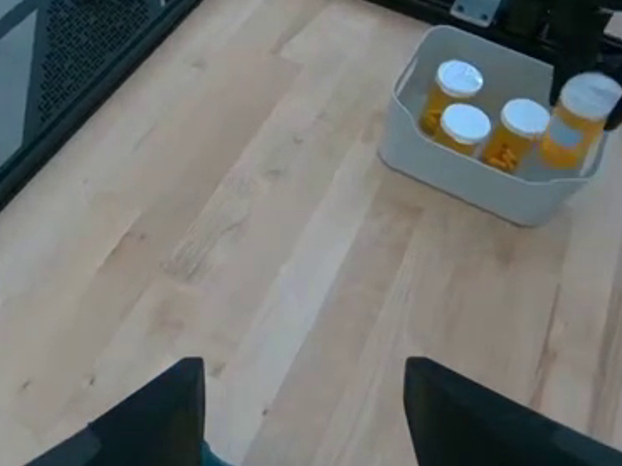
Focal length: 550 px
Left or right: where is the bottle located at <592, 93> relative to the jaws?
Right

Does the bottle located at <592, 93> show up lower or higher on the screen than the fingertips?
Higher

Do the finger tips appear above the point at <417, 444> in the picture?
Yes

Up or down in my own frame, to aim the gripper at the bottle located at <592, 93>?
Up

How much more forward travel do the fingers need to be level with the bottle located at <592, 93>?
35.2 cm

